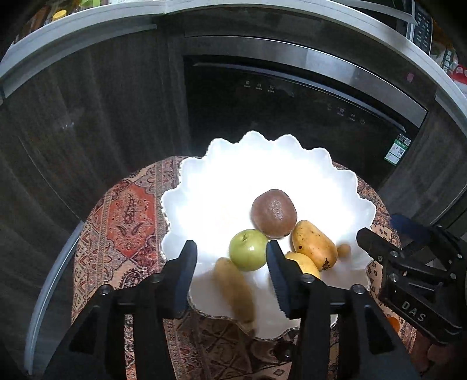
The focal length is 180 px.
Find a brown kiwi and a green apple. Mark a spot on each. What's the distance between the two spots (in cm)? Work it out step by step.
Brown kiwi: at (273, 212), depth ≈ 21.3 cm
Green apple: at (248, 249), depth ≈ 19.0 cm
Gap in the image plane ≈ 5.0 cm
Depth gap = 21.3 - 19.0 = 2.3 cm
Total distance = √(gap in the image plane² + depth gap²) = √(5.0² + 2.3²) = 5.5 cm
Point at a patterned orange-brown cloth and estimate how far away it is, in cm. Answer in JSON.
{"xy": [131, 222], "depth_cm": 25.3}
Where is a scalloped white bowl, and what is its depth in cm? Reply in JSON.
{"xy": [204, 187], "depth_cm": 24.8}
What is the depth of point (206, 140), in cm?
53.3
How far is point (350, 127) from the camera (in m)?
0.314
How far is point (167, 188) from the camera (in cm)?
29.7
